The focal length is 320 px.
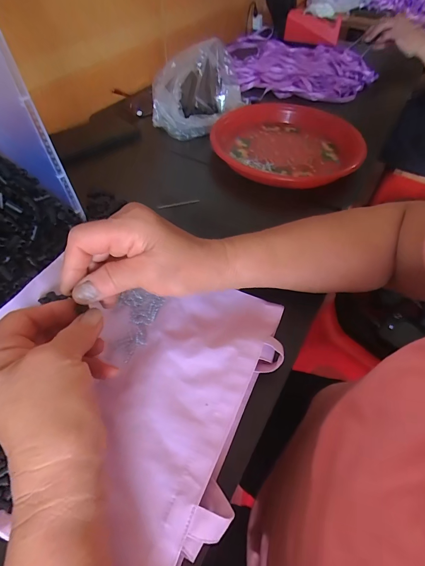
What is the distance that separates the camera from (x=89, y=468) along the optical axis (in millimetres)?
174

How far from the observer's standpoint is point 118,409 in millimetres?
253

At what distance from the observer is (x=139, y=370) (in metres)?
0.275

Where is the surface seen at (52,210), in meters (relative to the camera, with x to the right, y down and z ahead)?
(-0.183, -0.083, 0.368)

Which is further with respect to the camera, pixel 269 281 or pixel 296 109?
pixel 296 109

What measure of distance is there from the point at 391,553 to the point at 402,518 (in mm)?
19

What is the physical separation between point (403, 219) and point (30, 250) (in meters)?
0.394

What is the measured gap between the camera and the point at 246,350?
0.278m

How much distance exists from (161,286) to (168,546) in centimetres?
16.6

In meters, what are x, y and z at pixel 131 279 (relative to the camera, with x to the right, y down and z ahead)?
(-0.059, -0.003, 0.234)

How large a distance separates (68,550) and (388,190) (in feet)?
4.072

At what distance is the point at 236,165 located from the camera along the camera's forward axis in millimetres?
458

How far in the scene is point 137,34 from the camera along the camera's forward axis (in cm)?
61.9

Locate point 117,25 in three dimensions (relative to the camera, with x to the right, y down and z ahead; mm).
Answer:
(-180, -486, 604)

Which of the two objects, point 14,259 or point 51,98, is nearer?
point 14,259

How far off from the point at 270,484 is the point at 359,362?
34.5 centimetres

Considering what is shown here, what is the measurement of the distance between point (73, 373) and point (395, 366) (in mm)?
234

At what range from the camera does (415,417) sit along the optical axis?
211mm

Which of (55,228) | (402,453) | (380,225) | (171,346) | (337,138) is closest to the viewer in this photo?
(402,453)

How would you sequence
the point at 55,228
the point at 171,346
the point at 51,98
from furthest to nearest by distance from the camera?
the point at 51,98 > the point at 55,228 > the point at 171,346

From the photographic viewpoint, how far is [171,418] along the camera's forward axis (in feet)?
0.810

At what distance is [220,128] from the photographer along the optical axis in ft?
1.688

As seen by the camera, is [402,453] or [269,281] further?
[269,281]
